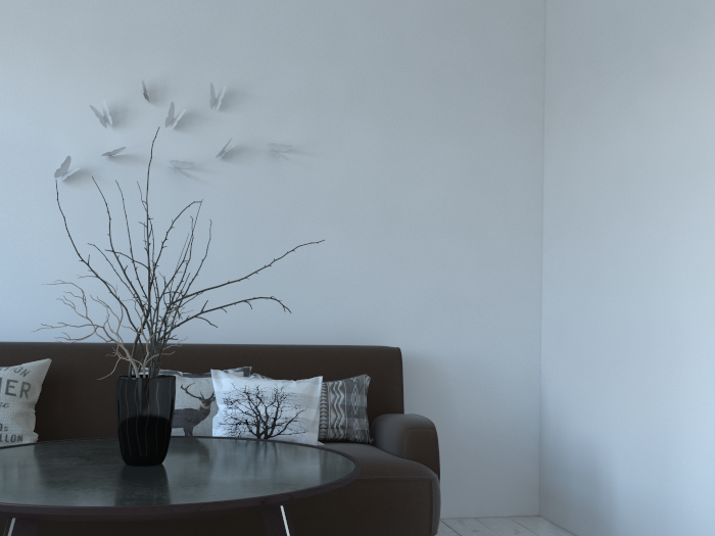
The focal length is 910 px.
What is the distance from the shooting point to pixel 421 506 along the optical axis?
131 inches

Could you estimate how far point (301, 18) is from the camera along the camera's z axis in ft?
14.1

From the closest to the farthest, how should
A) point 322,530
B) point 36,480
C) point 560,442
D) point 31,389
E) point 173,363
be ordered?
1. point 36,480
2. point 322,530
3. point 31,389
4. point 173,363
5. point 560,442

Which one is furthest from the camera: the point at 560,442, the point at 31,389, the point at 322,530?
the point at 560,442

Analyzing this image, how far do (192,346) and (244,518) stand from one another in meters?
0.98

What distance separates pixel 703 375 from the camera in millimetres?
3078

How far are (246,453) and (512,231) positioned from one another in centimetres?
199

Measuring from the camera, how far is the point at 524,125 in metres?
4.50

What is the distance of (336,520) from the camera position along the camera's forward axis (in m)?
3.22

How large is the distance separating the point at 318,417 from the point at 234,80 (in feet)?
5.30

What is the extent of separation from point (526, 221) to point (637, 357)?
3.78 feet

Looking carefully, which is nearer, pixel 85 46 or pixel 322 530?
pixel 322 530

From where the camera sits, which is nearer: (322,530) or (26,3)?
(322,530)

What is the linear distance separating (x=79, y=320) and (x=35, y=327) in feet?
0.60

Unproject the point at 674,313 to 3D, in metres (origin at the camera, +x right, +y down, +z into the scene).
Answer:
(1.17, 0.17, 3.27)

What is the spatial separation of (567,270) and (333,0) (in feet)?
5.53

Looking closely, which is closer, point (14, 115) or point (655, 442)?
point (655, 442)

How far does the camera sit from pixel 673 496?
3.23 m

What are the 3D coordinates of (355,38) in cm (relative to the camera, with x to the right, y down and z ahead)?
(-1, -109, 434)

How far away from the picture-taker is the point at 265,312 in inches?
165

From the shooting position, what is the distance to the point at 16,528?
2356 millimetres

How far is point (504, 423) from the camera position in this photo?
14.4 ft

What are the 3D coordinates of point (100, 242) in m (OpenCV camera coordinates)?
(-1.13, -0.11, 4.06)
